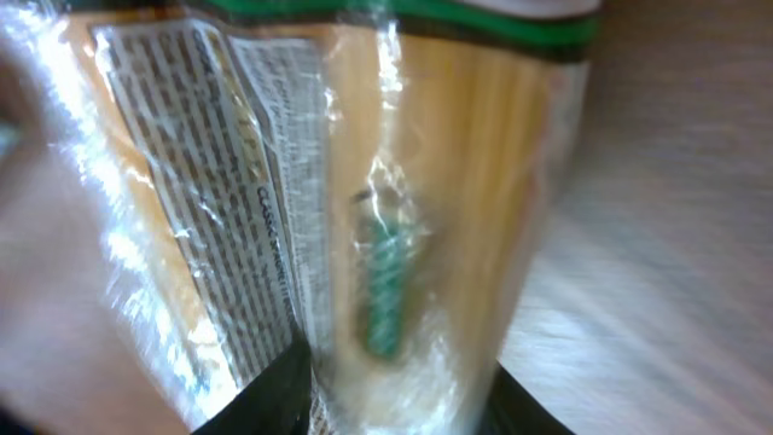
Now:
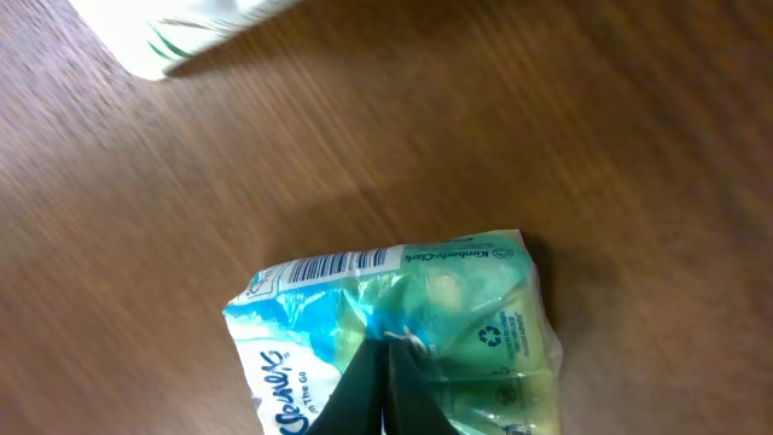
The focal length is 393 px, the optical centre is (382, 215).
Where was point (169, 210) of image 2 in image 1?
out of view
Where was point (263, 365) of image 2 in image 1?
out of view
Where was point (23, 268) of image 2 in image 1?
out of view
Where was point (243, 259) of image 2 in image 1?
out of view
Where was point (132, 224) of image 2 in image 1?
out of view
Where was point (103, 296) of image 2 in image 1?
out of view
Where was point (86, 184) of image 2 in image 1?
out of view
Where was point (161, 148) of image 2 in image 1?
out of view
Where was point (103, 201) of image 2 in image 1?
out of view
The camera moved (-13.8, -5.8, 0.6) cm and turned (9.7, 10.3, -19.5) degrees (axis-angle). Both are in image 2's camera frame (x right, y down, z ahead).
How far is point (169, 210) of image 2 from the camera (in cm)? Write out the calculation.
Match in image 1: out of view, so can't triangulate
Depth ≈ 12.3 cm
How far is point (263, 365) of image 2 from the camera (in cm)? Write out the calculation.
Match in image 1: out of view, so can't triangulate
Depth ≈ 10.0 cm
